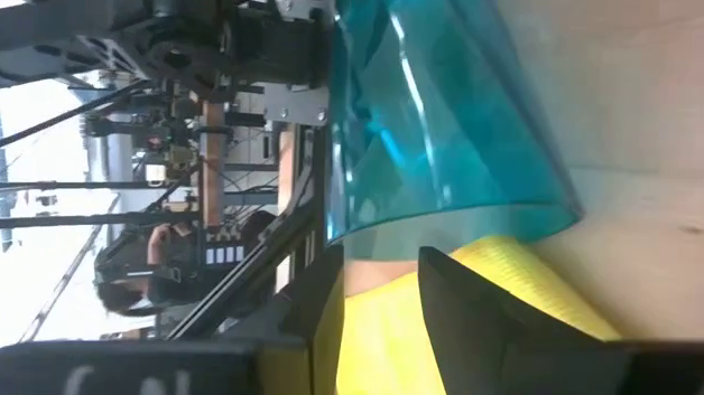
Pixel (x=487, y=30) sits 6 inches from the camera.
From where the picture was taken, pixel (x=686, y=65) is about 4 inches away.
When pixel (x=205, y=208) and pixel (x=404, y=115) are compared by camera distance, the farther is pixel (x=205, y=208).
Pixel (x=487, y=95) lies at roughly 6 inches from the camera.
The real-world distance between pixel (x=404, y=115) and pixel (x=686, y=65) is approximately 5 inches.
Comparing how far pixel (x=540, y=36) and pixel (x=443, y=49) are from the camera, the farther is pixel (x=443, y=49).
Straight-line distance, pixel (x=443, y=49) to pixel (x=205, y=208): 59 inches.
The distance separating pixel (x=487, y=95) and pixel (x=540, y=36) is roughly 1 inch.
